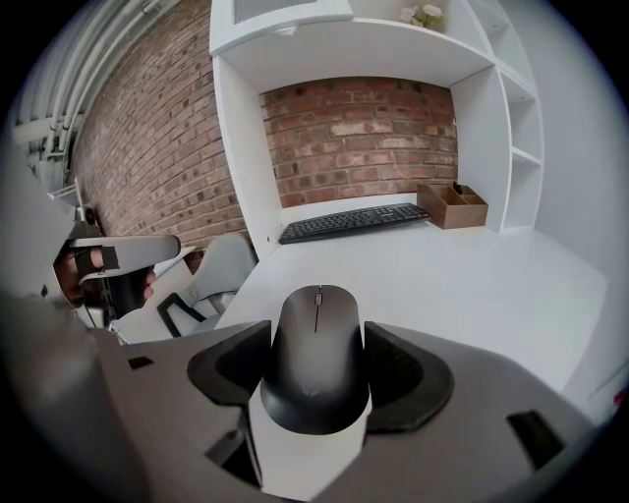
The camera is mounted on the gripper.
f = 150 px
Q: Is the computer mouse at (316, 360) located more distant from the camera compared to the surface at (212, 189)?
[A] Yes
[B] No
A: B
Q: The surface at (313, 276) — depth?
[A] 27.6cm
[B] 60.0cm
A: A
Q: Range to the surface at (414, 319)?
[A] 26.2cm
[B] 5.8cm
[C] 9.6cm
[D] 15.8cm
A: D
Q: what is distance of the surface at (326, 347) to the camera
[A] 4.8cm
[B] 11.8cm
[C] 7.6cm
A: C
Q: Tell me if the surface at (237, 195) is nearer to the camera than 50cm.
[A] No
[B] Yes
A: B
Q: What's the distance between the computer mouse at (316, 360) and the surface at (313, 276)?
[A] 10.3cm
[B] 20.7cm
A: B
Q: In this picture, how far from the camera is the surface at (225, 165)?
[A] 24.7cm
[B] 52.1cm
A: B
